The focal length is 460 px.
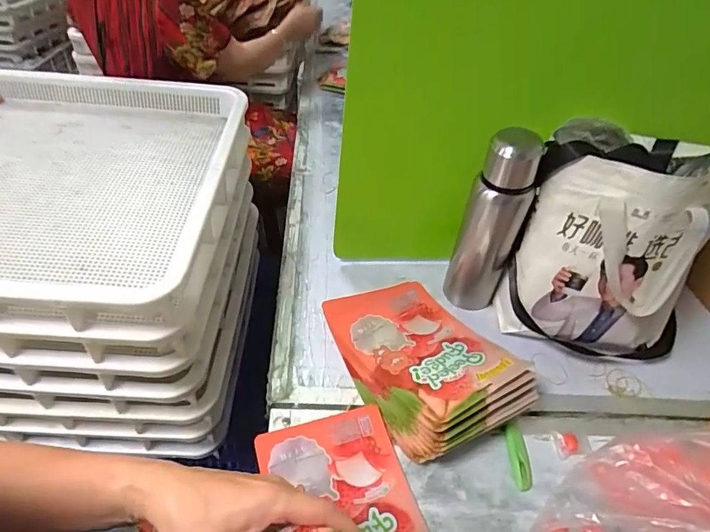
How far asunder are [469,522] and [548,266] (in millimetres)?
328

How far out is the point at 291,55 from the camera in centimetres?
131.0

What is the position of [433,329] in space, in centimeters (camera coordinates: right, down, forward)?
(10.9, 9.0, 66.6)

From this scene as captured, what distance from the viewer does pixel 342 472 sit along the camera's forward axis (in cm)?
54.0

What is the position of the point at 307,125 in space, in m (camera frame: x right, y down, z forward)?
(-0.113, -0.333, 1.092)

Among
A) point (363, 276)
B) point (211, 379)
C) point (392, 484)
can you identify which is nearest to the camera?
point (392, 484)

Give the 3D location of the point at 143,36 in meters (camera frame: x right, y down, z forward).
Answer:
(-0.411, -0.445, 0.874)

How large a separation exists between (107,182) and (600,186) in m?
0.646

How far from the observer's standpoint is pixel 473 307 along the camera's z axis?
0.752 meters

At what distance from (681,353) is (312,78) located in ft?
3.583

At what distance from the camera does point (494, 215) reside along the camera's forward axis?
2.073ft

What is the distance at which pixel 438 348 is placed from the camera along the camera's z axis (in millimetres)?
636

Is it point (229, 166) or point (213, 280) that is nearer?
point (213, 280)

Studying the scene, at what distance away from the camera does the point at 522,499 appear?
0.539 m

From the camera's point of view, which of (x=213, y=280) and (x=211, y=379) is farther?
(x=211, y=379)

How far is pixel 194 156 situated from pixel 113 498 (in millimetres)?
508

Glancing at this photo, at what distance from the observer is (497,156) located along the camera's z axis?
576 mm

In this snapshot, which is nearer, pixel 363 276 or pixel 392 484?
pixel 392 484

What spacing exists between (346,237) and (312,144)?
1.205 ft

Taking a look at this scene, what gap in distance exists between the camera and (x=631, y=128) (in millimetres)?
652

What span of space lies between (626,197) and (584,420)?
28.9cm

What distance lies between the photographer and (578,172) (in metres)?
0.570

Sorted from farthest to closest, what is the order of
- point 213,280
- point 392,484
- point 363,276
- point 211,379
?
point 363,276
point 211,379
point 213,280
point 392,484
